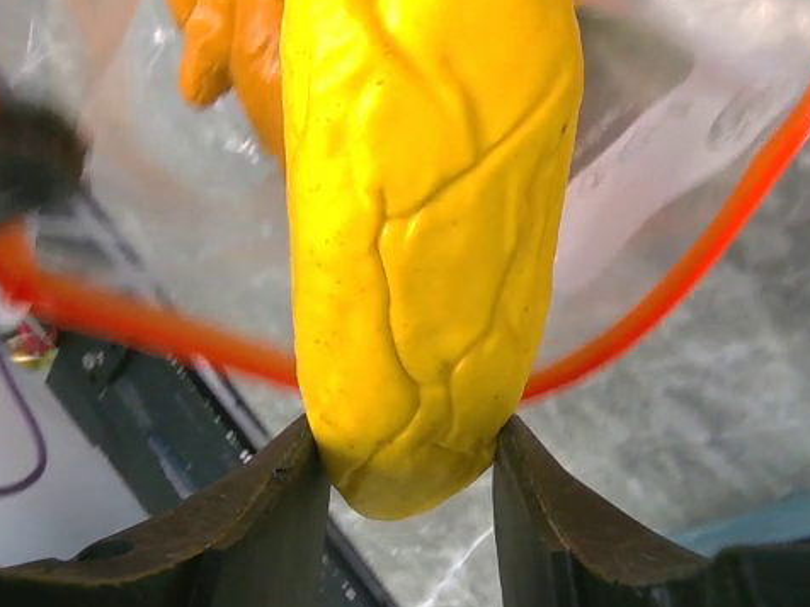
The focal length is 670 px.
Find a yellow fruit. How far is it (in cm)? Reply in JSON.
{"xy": [434, 68], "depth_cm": 8.5}
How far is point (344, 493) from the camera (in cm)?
12.7
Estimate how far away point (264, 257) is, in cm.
37.3
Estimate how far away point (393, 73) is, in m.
0.09
